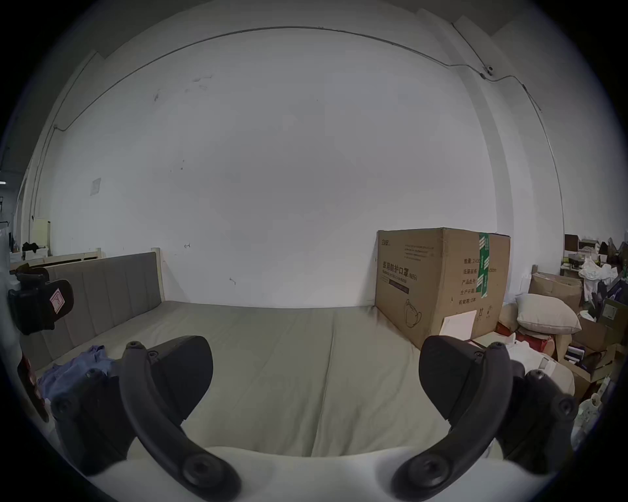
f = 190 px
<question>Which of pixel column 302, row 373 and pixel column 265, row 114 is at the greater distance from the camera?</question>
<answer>pixel column 265, row 114</answer>
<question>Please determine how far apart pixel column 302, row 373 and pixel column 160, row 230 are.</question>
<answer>1.294 m</answer>
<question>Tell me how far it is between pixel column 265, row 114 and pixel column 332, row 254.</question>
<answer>1.067 m</answer>
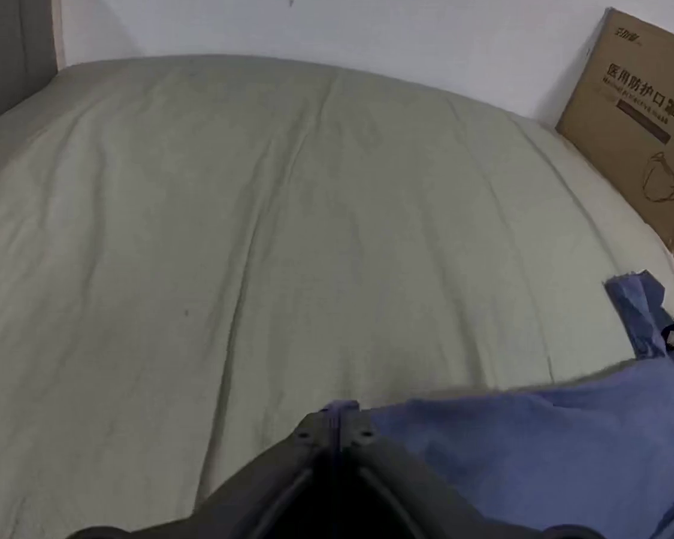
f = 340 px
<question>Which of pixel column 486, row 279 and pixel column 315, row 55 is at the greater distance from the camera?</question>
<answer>pixel column 315, row 55</answer>
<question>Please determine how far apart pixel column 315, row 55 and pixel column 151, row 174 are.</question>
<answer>0.635 m</answer>
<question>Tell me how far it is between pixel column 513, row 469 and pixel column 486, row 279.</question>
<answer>0.179 m</answer>
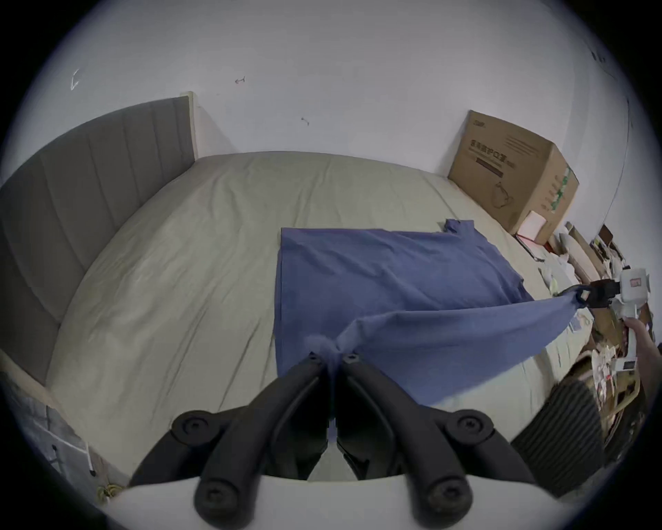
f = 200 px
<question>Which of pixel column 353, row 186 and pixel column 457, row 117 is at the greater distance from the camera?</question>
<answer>pixel column 457, row 117</answer>
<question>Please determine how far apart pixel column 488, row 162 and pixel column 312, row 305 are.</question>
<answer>1.134 m</answer>
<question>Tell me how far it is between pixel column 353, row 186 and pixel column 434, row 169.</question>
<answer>0.792 m</answer>
